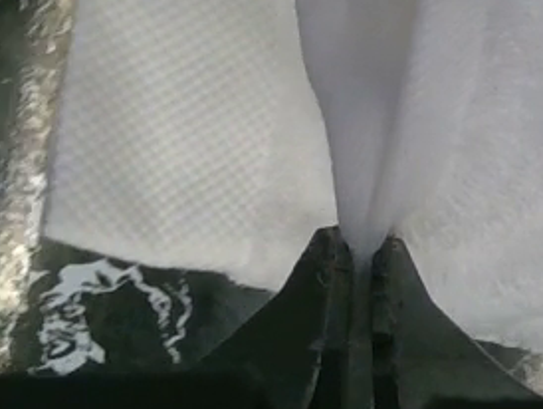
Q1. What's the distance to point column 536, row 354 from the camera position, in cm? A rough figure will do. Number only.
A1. 33

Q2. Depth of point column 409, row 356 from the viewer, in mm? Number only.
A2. 86

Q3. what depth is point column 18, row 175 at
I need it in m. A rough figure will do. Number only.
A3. 0.30

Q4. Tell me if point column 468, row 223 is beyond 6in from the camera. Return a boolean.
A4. True

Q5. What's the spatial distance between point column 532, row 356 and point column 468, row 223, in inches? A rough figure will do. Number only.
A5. 4

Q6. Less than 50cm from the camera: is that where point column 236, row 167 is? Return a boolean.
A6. True

